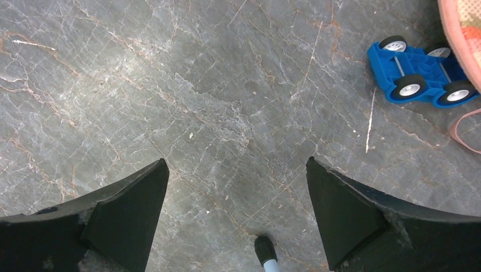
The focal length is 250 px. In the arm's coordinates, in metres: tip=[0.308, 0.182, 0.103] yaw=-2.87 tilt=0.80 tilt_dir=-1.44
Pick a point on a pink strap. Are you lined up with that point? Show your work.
Pink strap: at (453, 130)
Going straight down, the gripper lands at: (224, 144)
Error right in the image ≈ 0.235 m
Error up in the image ≈ 0.014 m
Image right, in the arm's axes = (cos(yaw), sin(yaw)) = (cos(-2.87), sin(-2.87)) = (-0.963, -0.268)
Image up, in the arm's axes = (-sin(yaw), cos(yaw)) = (0.268, -0.963)
Move = error right · image right + error up · image up = 0.235 · (-0.963, -0.268) + 0.014 · (0.268, -0.963) = (-0.223, -0.076) m
Target = tip + move = (0.308, 0.182) + (-0.223, -0.076) = (0.085, 0.106) m
Length of the move = √((-0.223)² + (-0.076)²) = 0.236 m
Lined up (within 0.02 m)? 0.236 ≥ 0.02, so no
